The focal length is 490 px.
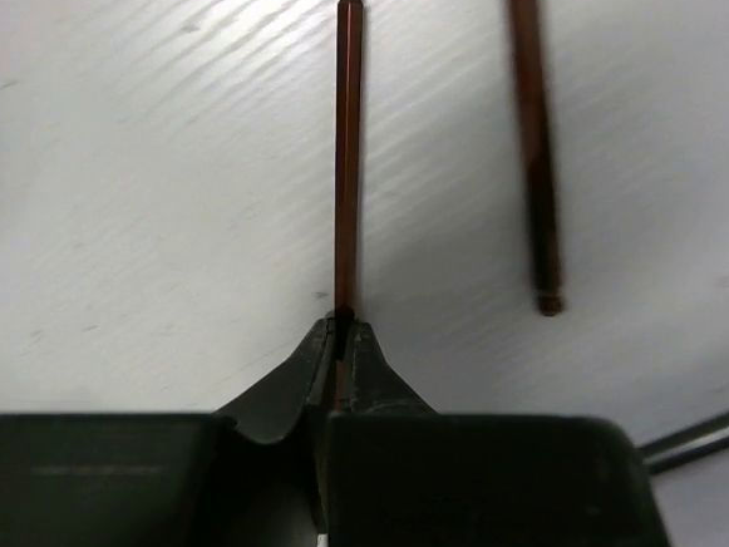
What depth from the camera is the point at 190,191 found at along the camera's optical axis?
0.453 feet

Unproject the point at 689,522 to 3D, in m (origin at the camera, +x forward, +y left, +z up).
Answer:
(0.170, -0.113, -0.087)

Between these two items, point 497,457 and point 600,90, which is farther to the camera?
point 600,90

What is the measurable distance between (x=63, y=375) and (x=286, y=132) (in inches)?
4.67

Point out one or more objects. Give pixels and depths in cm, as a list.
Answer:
- white tabletop (159, 159): 13.5 cm
- hex key (348, 159): 12.9 cm

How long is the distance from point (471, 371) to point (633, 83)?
0.090 m

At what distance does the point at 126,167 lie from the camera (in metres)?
0.137

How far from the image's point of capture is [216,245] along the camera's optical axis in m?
0.144

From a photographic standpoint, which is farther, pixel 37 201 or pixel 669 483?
pixel 669 483

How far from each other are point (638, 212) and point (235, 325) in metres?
0.120

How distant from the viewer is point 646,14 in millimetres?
112

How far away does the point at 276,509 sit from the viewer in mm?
56

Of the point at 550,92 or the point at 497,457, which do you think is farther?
the point at 550,92

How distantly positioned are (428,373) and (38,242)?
127mm

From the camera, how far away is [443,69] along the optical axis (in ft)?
0.394

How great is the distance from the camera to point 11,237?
0.149 m

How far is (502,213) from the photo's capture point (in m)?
0.133

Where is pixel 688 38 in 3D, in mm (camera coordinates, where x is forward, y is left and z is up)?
(113, -75, 54)
